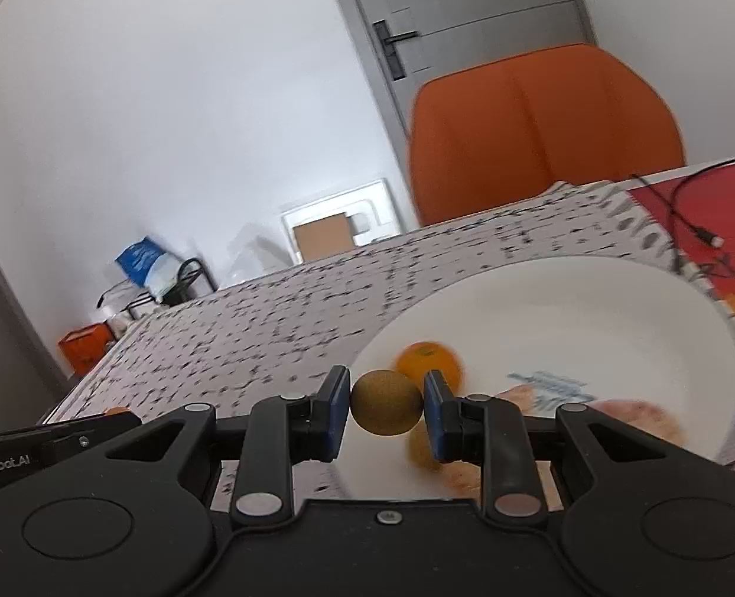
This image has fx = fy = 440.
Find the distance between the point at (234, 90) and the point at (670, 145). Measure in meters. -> 1.57 m.
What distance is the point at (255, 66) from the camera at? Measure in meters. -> 1.53 m.
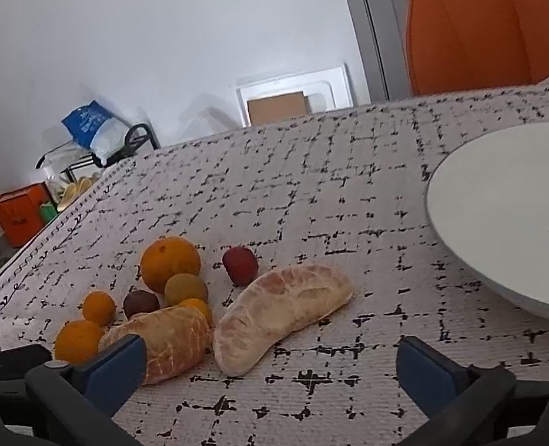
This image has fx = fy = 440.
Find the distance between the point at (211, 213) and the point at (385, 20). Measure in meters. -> 1.44 m.
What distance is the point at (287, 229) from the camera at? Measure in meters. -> 0.33 m.
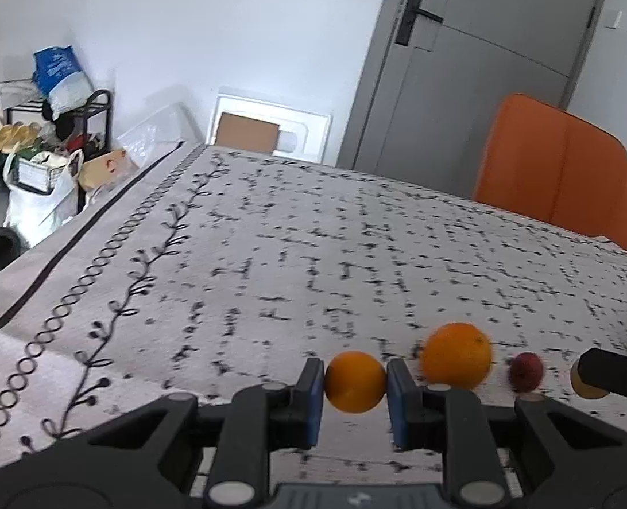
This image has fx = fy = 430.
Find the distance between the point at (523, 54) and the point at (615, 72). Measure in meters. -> 0.39 m.
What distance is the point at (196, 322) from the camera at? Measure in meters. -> 0.23 m.
